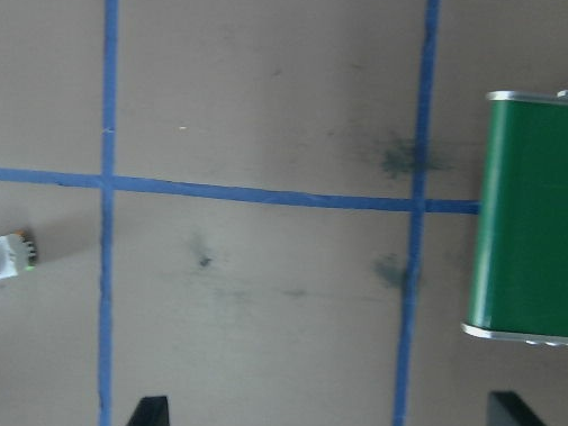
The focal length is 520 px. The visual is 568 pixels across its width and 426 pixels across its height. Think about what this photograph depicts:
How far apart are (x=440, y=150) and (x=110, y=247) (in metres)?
0.269

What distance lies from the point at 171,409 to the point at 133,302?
0.311ft

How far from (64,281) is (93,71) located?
168 millimetres

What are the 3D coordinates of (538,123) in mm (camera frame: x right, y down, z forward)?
(160, -57, 327)

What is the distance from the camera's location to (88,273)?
417mm

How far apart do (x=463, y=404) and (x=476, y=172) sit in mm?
188

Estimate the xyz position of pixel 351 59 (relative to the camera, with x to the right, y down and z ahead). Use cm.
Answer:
(5.1, -11.7, 39.4)

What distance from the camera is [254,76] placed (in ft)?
1.302

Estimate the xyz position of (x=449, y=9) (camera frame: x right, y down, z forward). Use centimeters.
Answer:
(12.4, -15.2, 38.8)

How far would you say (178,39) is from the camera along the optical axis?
1.296 ft

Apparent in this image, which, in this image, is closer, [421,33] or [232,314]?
[421,33]

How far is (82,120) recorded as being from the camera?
40.3cm

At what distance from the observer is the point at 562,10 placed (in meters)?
0.387

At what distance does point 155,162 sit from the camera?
0.406 m

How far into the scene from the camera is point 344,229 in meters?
0.408

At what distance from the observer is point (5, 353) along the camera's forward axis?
426 millimetres

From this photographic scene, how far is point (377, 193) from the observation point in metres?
0.405

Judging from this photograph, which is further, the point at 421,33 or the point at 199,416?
the point at 199,416

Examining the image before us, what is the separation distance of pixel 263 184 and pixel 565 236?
8.39 inches

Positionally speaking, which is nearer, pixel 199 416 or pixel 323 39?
pixel 323 39

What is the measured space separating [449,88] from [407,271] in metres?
0.145
